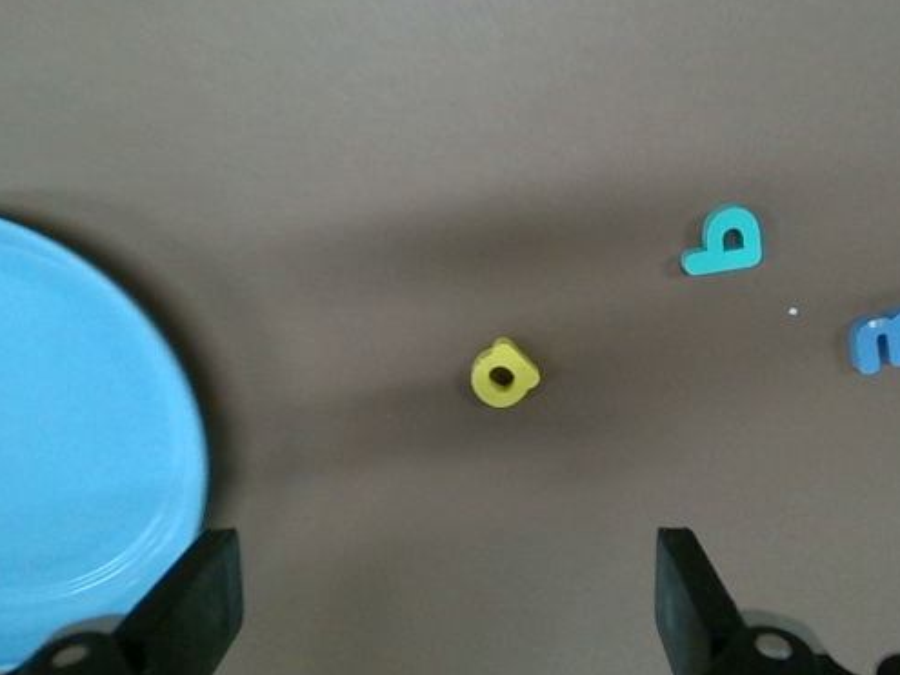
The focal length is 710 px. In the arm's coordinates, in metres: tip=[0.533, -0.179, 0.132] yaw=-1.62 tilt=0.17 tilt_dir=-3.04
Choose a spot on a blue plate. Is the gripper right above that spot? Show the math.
Blue plate: pixel (59, 446)
Spot straight below the gripper: (461, 343)
Gap right in the image ~ -0.169 m
Gap up in the image ~ -0.037 m
Image right, in the arm's axes = (cos(yaw), sin(yaw)) = (cos(-1.62), sin(-1.62)) = (-0.049, -0.999)
Image up, in the arm's axes = (-sin(yaw), cos(yaw)) = (0.999, -0.049)
Move = gap right * image right + gap up * image up = -0.169 * (-0.049, -0.999) + (-0.037) * (0.999, -0.049) = (-0.029, 0.171) m
New position = tip + move = (0.533, -0.179) + (-0.029, 0.171) = (0.504, -0.008) m
Length of the move = sqrt((-0.029)**2 + 0.171**2) = 0.173 m
Lined up (within 0.02 m)? 0.173 >= 0.02, so no
